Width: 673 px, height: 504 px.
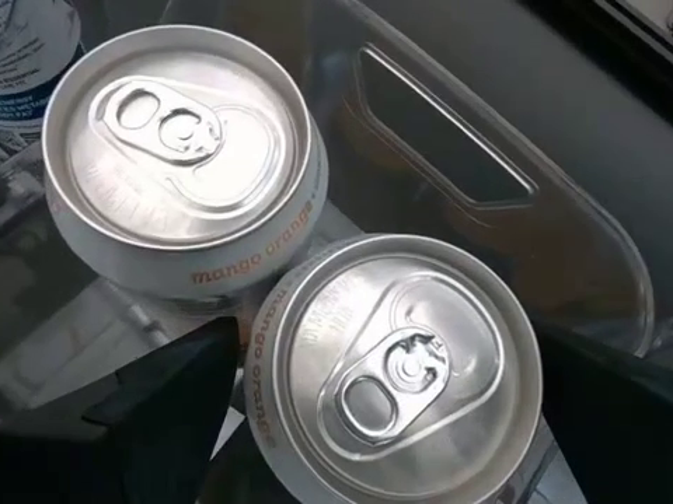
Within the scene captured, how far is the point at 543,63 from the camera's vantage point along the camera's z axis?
0.29 metres

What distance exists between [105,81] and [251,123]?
0.111 feet

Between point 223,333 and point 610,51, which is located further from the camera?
point 610,51

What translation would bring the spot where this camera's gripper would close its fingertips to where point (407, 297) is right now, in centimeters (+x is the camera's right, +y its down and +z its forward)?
(0.3, -1.0, -1.7)

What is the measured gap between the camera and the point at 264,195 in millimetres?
101

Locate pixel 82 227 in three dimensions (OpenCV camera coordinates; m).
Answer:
(-0.053, -0.005, 0.094)

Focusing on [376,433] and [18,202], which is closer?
[376,433]

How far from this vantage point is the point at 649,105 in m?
0.29

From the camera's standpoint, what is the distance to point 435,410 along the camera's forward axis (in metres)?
0.09

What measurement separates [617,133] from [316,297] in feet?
0.91

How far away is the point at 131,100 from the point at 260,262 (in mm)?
46

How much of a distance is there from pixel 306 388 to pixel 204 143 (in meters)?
0.06

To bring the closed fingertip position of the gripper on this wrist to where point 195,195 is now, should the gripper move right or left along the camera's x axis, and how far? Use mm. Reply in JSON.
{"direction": "left", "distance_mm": 42}

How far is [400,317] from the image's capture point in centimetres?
9.0

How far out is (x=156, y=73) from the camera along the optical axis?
0.11 metres

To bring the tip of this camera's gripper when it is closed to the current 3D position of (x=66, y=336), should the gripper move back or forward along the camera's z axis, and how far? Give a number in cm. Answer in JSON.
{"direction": "forward", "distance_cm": 9.1}

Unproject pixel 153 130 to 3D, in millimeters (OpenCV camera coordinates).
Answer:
(-40, -26, 99)

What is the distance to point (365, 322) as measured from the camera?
0.294 feet

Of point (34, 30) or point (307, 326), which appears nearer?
point (307, 326)

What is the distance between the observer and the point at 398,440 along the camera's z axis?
0.278 feet

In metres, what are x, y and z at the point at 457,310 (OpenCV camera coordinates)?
(0.024, 0.012, 0.091)

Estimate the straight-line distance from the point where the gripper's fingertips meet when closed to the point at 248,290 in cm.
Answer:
3.4

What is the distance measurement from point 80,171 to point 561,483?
229 mm

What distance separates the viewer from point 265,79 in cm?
11.2

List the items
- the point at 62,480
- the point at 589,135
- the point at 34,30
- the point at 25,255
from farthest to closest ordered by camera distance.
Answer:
the point at 589,135
the point at 25,255
the point at 34,30
the point at 62,480

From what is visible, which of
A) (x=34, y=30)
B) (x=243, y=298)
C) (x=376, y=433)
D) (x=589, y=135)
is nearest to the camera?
(x=376, y=433)

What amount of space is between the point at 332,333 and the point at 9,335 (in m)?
0.18
